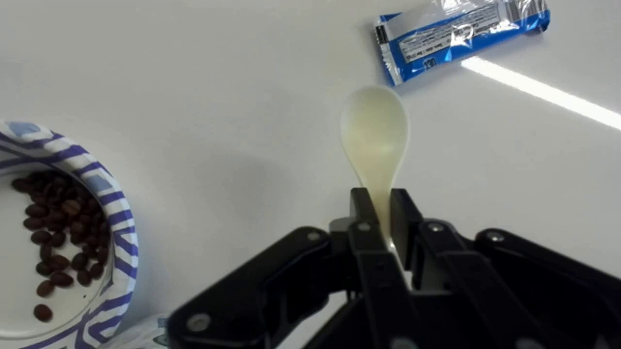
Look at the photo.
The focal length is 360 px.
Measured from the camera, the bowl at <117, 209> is 19 centimeters away.
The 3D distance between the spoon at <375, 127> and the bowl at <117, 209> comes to 15 centimeters.
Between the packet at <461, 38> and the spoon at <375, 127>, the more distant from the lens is the packet.
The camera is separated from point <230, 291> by 9 centimeters.
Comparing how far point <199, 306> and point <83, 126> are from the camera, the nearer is point <199, 306>.
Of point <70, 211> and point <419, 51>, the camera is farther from point <419, 51>.
